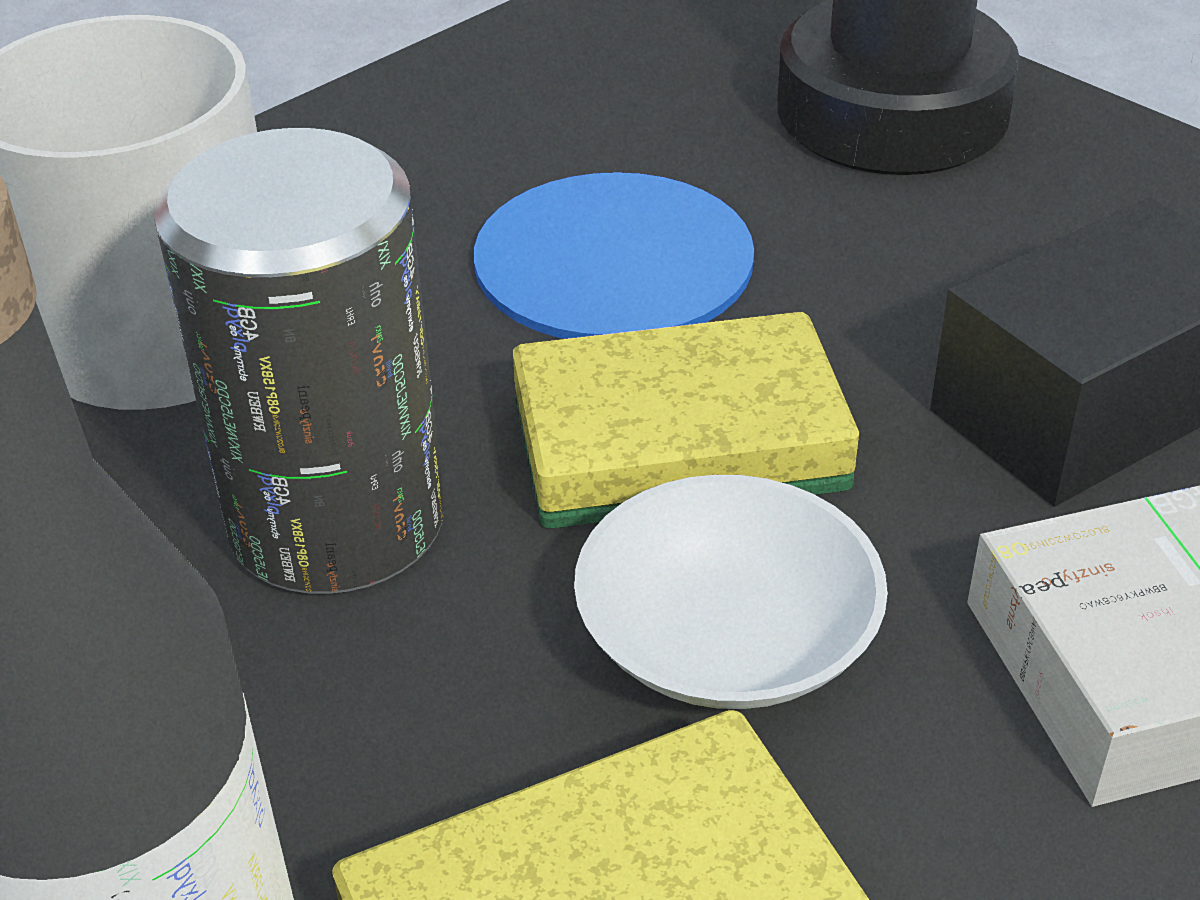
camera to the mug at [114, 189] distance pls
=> approx. 50.3 cm
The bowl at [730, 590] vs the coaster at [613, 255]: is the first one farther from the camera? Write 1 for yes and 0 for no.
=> 0
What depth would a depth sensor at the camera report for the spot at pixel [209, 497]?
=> approx. 52.6 cm
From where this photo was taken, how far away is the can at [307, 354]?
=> approx. 43.1 cm
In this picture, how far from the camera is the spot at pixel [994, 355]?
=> approx. 51.2 cm
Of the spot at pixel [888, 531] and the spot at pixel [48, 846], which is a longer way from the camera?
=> the spot at pixel [888, 531]
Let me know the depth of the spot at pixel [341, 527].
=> approx. 47.3 cm
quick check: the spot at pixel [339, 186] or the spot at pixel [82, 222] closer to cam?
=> the spot at pixel [339, 186]
